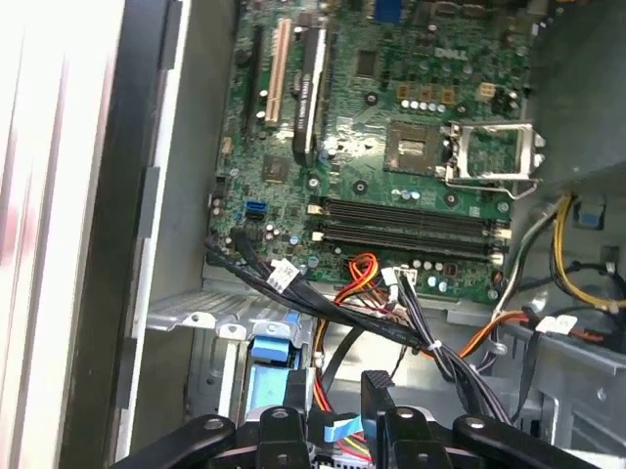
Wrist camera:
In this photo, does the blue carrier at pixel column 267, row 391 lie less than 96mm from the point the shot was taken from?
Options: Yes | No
No
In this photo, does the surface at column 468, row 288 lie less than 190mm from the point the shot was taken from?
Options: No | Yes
No
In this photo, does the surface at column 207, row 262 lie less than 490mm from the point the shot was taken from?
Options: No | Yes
Yes
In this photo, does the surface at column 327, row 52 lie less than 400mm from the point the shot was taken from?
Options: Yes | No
Yes
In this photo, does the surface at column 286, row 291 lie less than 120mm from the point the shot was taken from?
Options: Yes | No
No
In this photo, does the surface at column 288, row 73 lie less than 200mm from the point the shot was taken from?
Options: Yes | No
No
